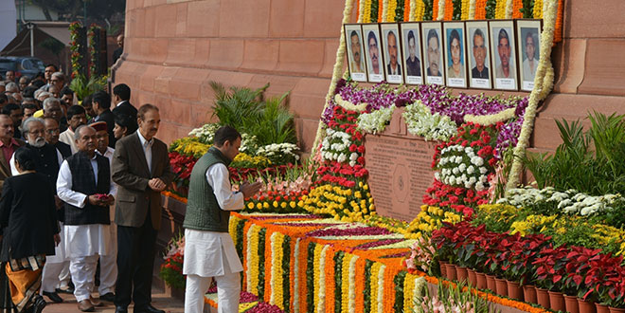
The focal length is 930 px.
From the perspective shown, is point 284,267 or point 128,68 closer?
point 284,267

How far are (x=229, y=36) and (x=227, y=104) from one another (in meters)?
2.32

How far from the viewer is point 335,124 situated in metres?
11.6

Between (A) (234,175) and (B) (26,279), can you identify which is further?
(A) (234,175)

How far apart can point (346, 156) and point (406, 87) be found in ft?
3.65

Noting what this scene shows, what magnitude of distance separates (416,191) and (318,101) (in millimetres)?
2934

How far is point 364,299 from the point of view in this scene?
8102mm

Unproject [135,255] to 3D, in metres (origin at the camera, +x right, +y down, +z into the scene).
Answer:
(-1.83, 1.03, 9.65)

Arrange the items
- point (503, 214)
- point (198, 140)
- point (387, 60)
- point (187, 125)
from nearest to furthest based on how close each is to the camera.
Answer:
point (503, 214)
point (387, 60)
point (198, 140)
point (187, 125)

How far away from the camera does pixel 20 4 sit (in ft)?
246

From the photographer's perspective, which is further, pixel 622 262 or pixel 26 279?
pixel 26 279

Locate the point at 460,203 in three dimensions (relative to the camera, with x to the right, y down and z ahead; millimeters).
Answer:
(1497, 474, 9391)

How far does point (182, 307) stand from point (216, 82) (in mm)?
6097

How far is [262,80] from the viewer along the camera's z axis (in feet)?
46.9

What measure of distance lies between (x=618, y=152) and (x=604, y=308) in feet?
7.54

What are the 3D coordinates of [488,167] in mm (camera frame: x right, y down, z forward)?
(1738, 108, 9195)

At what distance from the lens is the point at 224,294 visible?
8.16 metres

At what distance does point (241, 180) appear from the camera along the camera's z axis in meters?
11.7

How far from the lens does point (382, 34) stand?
36.6ft

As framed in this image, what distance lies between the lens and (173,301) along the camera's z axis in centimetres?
1088

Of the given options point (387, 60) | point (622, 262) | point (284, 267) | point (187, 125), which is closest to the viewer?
point (622, 262)

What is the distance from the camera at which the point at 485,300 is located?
657 cm

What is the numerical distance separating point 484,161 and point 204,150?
5.27m
